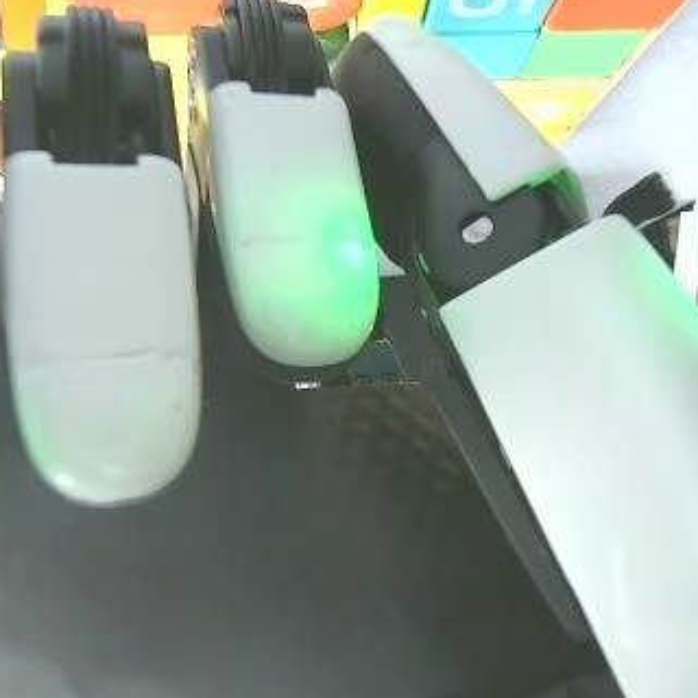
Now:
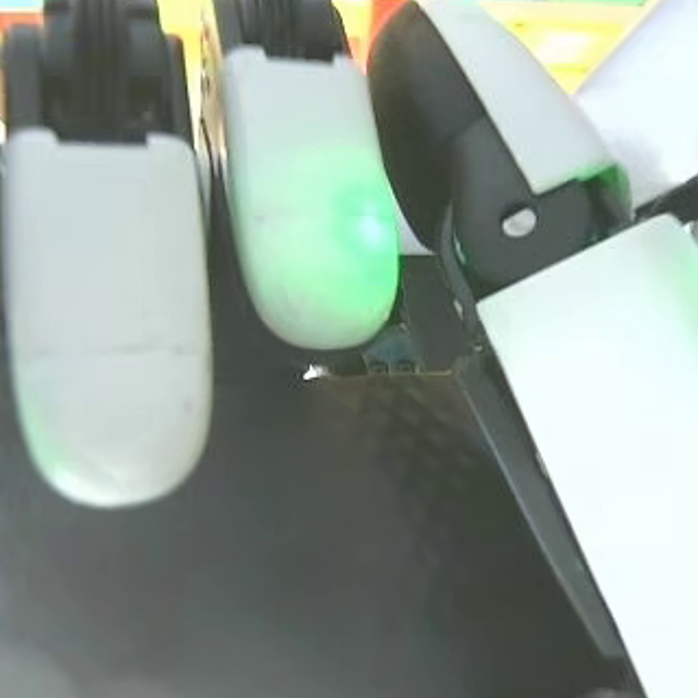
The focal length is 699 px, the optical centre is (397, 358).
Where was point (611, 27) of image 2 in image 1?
[586, 95]
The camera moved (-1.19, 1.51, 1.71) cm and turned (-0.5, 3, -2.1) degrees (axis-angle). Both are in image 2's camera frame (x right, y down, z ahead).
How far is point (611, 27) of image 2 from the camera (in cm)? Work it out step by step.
Match in image 1: (586, 95)
Lens distortion: too large to triangulate
Depth: about 20.2 cm
